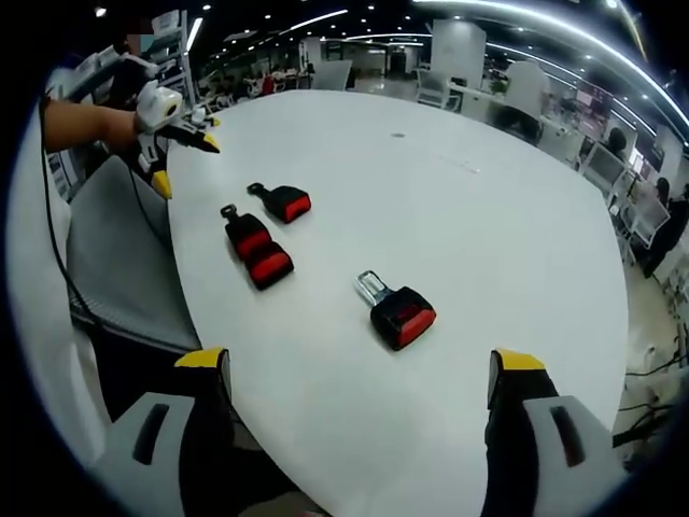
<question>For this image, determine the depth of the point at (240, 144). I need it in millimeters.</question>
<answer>Roughly 618 mm.</answer>
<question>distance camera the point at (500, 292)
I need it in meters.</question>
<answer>Maybe 0.255 m.</answer>
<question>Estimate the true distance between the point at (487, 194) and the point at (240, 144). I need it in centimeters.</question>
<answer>Best guess: 73.0 cm.</answer>
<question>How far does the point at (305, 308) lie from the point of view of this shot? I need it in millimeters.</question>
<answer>It's about 244 mm away.</answer>
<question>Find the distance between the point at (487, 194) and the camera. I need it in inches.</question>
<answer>17.1 in or so.</answer>
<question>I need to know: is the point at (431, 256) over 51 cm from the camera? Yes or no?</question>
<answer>no</answer>
